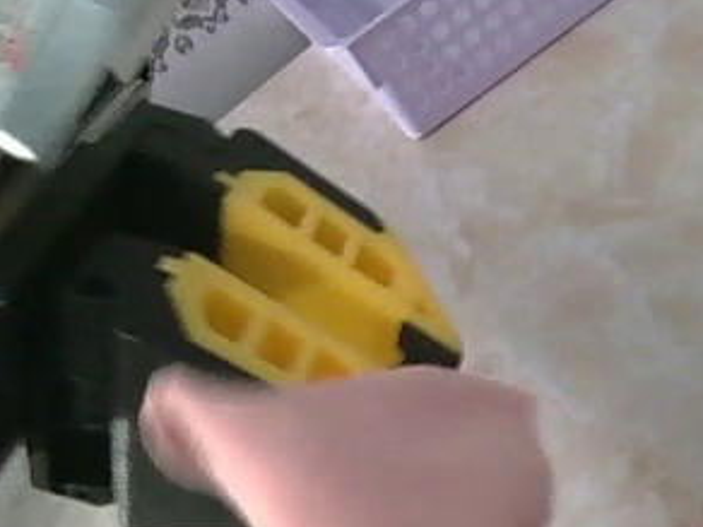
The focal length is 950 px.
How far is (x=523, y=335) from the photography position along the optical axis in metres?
0.429

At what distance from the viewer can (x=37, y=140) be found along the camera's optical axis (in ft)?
0.519

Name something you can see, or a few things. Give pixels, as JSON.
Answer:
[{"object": "cloth", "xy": [412, 511]}]

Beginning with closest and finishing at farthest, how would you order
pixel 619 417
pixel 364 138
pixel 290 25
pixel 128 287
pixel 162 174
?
1. pixel 128 287
2. pixel 162 174
3. pixel 619 417
4. pixel 364 138
5. pixel 290 25

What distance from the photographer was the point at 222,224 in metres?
0.206

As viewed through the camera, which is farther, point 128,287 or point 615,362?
point 615,362

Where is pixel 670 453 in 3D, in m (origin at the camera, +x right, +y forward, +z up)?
(0.123, 0.350, -0.073)

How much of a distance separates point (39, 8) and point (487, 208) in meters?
0.374

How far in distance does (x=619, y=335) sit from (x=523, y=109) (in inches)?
7.31

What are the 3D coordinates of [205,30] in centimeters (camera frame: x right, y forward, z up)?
(-10.6, 73.8, 17.2)

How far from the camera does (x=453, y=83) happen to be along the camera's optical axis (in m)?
0.556

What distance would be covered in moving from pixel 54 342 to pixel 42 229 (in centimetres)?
2.1

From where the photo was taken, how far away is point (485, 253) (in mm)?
480

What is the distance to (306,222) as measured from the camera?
0.691 ft

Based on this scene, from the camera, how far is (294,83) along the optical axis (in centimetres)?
69.9

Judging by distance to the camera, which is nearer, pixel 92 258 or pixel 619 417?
pixel 92 258

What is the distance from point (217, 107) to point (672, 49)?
0.367 m

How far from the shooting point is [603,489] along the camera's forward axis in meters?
0.355
